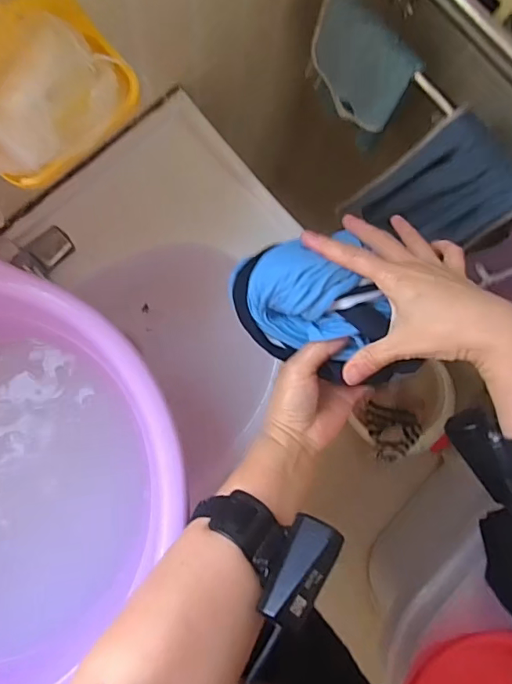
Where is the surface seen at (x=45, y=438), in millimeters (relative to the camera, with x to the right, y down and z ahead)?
(-232, 104, 547)

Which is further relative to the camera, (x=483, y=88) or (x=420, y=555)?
(x=420, y=555)

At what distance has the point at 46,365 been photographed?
1.737 ft

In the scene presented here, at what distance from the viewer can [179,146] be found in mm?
619

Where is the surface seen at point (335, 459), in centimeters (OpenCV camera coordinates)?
(19.1, 27.8, 123.0)

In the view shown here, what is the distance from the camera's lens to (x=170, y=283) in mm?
706

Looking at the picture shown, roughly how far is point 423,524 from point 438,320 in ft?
3.06

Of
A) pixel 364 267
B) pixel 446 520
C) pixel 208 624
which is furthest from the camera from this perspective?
pixel 446 520

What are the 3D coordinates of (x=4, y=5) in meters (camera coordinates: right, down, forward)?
(-0.179, -0.239, 0.324)

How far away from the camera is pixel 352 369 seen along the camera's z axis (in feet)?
1.33

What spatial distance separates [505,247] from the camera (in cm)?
63.8

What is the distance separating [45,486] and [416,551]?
904mm

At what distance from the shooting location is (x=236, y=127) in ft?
2.91

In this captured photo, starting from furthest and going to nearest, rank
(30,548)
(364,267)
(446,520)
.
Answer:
(446,520), (30,548), (364,267)

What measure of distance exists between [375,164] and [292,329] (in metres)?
0.65

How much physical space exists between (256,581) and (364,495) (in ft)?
3.00

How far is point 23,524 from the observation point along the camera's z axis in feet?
1.79

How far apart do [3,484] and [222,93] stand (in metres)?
0.58

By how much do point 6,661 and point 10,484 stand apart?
0.17 m

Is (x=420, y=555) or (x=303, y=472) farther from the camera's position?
(x=420, y=555)

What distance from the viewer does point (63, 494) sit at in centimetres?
54.9

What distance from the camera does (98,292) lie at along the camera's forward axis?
0.67 meters

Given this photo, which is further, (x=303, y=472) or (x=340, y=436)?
(x=340, y=436)
